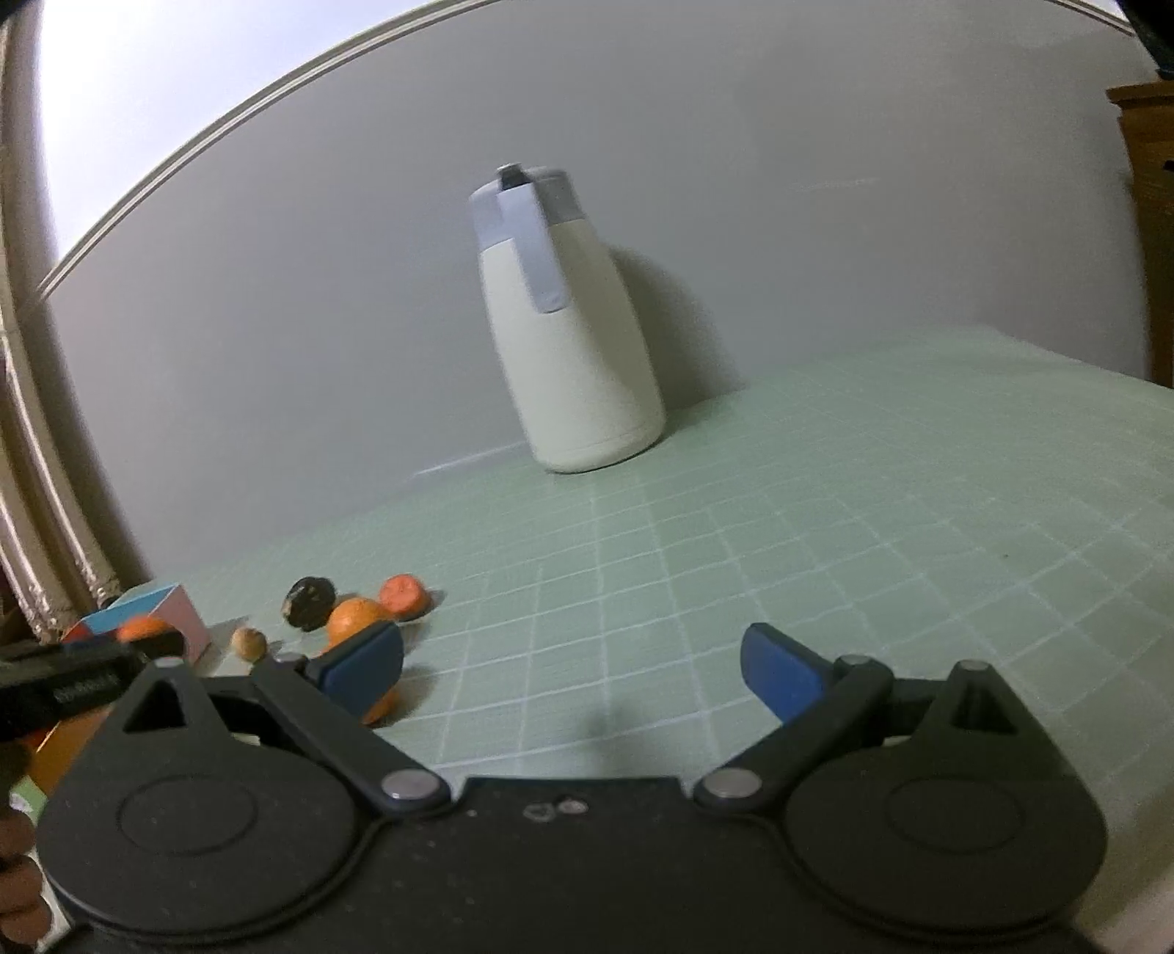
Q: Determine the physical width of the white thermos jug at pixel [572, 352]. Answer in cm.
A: 12.0 cm
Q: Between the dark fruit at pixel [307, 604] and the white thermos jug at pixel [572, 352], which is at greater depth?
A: the white thermos jug
